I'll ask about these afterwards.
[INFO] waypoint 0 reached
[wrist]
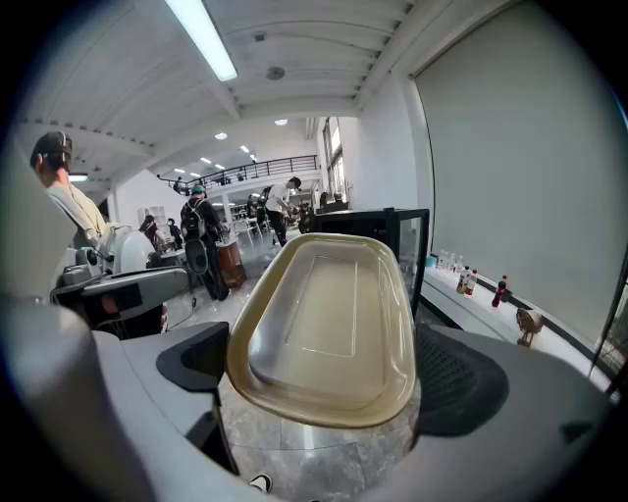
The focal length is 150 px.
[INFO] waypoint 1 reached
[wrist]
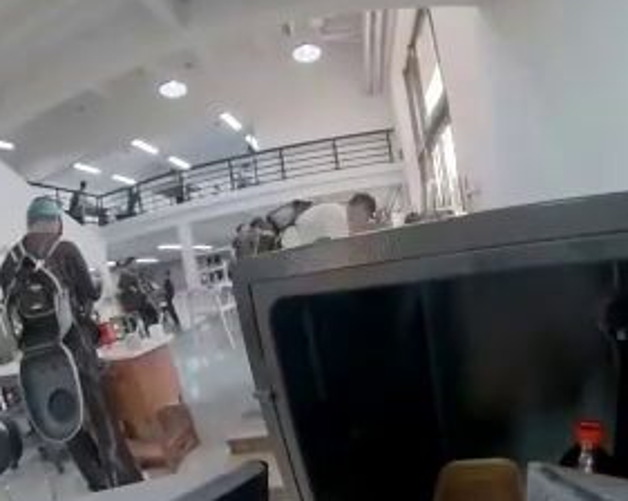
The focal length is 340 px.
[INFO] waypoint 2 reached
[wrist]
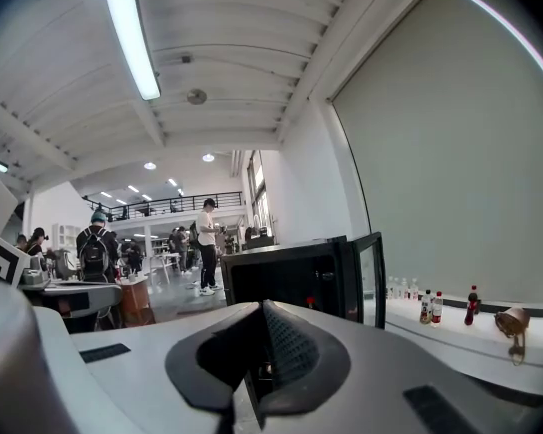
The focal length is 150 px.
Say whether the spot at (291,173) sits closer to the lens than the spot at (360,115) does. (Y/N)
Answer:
N.
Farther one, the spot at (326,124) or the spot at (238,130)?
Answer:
The spot at (238,130).
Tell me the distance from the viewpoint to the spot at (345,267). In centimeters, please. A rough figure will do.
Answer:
Approximately 38 centimeters.
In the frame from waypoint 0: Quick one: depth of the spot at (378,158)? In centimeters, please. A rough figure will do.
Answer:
Approximately 203 centimeters.
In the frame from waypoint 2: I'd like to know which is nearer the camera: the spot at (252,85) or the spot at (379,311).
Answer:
The spot at (379,311).
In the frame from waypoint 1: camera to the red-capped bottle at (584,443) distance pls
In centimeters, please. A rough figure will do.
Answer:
Approximately 24 centimeters.
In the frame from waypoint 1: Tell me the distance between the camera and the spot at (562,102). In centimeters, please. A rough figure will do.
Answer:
Approximately 141 centimeters.
